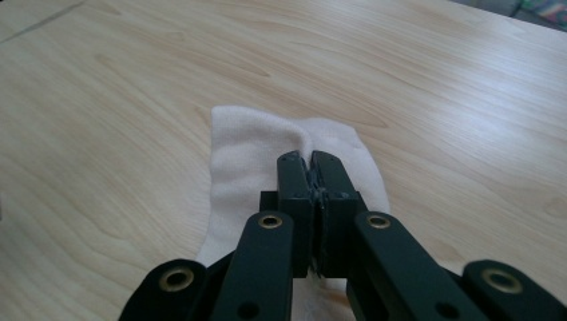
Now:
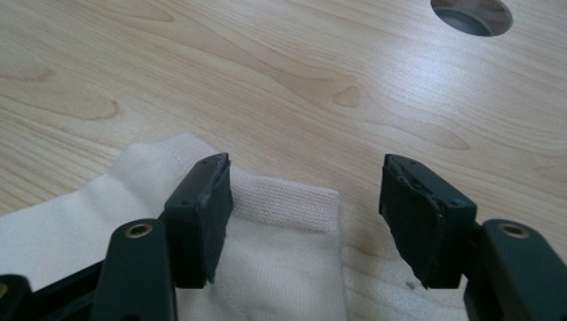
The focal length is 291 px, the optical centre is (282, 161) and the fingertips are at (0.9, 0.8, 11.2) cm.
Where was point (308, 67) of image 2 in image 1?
[512, 177]
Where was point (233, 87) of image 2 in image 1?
[452, 191]
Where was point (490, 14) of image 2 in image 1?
out of view
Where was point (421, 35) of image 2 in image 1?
out of view
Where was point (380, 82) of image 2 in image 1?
out of view
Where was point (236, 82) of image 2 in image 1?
[455, 187]
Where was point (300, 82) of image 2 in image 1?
[509, 191]
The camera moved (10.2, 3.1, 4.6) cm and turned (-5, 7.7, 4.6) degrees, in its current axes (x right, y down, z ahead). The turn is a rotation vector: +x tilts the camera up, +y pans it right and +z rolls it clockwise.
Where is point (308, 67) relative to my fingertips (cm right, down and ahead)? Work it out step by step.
Match in image 1: (512, 177)
Lens distortion: small
Without the rotation = (512, 177) rotated by (5, -7.7, -4.6) degrees = (454, 136)
Disparity in x = 454 − 308 = 146 px
Pixels from centre = 454 − 282 = 172 px
Depth = (focal length × move right − pixels from centre × move ahead) ÷ disparity = (291 × 10.2 − 172 × 4.6) ÷ 146 = (2968.2 − 791.2) ÷ 146 = 2177 ÷ 146 = 14.9 cm
Right of the camera = (x − centre x) × depth ÷ focal length = (308 − 282) × 14.9 ÷ 291 = 1.3 cm
Down from the camera = (y − centre y) × depth ÷ focal length = (67 − 161) × 14.9 ÷ 291 = -4.8 cm
From the fingertips = (right, down, depth) − fingertips = (1.3, -4.8, 14.9) − (0.9, 0.8, 11.2) = (0.4, -5.6, 3.7) cm
Would closing now pinch that exact spot? no
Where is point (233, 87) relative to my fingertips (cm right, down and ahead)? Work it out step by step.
Match in image 1: (452, 191)
Lens distortion: small
Without the rotation = (452, 191) rotated by (5, -7.7, -4.6) degrees = (403, 153)
Disparity in x = 403 − 233 = 170 px
Pixels from centre = 403 − 282 = 121 px
Depth = (focal length × move right − pixels from centre × move ahead) ÷ disparity = (291 × 10.2 − 121 × 4.6) ÷ 170 = (2968.2 − 556.6) ÷ 170 = 2411.6 ÷ 170 = 14.2 cm
Right of the camera = (x − centre x) × depth ÷ focal length = (233 − 282) × 14.2 ÷ 291 = -2.4 cm
Down from the camera = (y − centre y) × depth ÷ focal length = (87 − 161) × 14.2 ÷ 291 = -3.6 cm
From the fingertips = (right, down, depth) − fingertips = (-2.4, -3.6, 14.2) − (0.9, 0.8, 11.2) = (-3.3, -4.4, 3.0) cm
Would closing now pinch that exact spot? no
